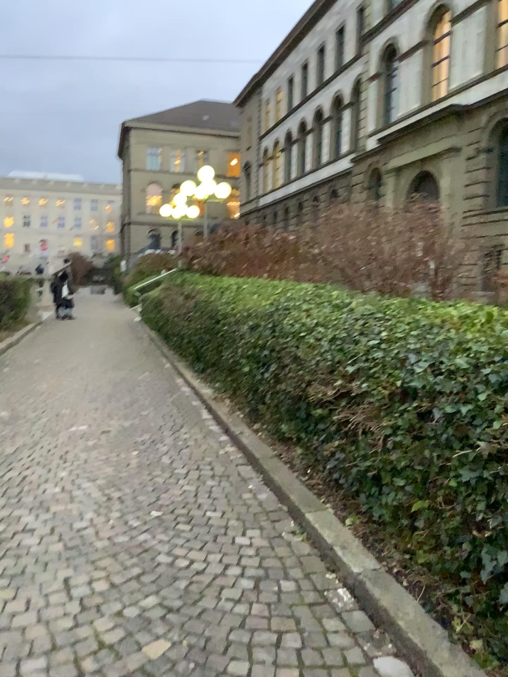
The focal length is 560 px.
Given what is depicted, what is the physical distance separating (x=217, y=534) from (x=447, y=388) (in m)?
1.51

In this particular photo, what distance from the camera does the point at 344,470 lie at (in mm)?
3426

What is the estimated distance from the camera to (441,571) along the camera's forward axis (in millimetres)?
2393

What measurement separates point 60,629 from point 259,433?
8.64 feet

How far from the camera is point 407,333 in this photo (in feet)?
10.8

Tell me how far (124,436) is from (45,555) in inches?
76.4

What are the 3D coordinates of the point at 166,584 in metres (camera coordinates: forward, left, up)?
(2.63, 0.41, -1.19)

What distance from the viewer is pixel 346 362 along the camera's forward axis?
366 centimetres

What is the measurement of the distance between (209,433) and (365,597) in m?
2.62

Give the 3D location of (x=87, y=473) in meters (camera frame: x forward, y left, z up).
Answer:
(4.06, 1.20, -1.03)

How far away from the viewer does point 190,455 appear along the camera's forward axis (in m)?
4.44

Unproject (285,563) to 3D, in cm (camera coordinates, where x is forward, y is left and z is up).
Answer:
(283, -17, -118)

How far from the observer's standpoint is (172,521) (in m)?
3.31

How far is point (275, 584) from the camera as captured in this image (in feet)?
8.68

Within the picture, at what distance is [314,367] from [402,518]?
5.23 feet

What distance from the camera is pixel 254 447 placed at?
4555mm

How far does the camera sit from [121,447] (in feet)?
15.1

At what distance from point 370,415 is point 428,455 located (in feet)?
2.30
